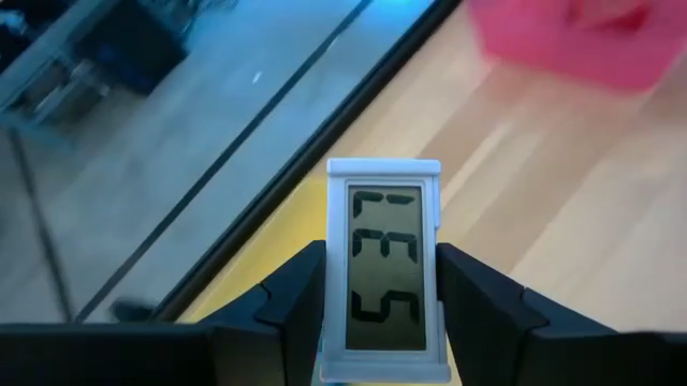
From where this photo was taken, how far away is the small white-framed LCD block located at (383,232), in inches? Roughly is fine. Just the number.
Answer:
4
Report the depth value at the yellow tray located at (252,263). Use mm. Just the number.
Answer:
330
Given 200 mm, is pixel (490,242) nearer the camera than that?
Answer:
No
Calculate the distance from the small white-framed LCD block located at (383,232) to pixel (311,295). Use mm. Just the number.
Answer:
31
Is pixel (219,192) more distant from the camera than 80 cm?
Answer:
Yes
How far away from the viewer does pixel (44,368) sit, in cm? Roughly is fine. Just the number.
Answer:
4
